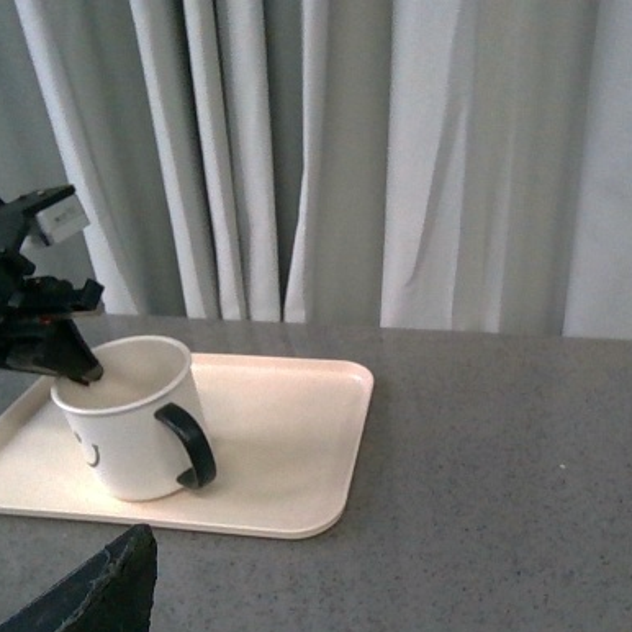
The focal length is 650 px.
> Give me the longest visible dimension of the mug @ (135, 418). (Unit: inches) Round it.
5 in.
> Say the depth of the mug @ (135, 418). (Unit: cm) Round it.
41 cm.
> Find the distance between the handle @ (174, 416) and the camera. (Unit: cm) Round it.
42 cm.
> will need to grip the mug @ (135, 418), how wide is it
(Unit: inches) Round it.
3 in.
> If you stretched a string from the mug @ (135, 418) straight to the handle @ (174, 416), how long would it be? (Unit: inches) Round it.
1 in.
